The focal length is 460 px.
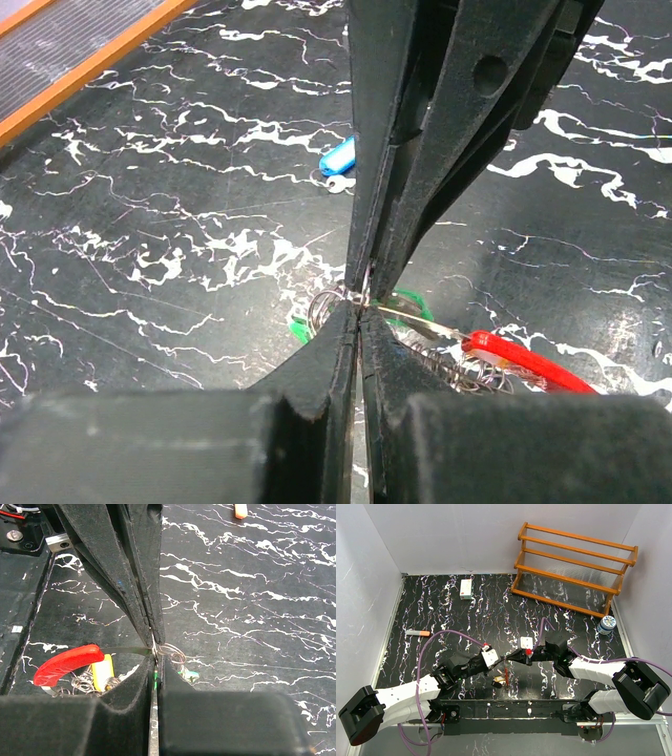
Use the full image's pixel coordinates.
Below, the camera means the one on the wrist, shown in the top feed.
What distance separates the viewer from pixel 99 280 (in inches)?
13.56

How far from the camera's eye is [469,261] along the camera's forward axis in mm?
277

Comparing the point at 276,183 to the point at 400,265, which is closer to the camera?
the point at 400,265

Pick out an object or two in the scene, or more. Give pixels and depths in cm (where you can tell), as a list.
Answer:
- blue key [339, 157]: 33.5 cm
- green key [408, 305]

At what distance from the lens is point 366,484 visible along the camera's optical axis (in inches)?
9.18

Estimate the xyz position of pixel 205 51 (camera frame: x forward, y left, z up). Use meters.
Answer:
(0.448, 0.126, 0.194)

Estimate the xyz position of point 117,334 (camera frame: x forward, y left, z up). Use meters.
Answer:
(0.318, 0.149, -0.056)

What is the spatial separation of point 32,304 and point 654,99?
0.47m

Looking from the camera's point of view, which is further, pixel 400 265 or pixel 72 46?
pixel 72 46

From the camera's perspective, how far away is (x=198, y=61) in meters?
0.44

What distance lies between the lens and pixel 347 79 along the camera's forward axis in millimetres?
382

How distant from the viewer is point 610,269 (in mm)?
253

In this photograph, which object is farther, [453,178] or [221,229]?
[221,229]

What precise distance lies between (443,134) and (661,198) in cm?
22.8

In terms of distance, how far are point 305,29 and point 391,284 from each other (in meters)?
0.36

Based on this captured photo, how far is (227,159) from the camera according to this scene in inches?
14.58

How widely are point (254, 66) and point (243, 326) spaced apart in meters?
0.25

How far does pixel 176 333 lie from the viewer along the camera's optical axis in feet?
1.00
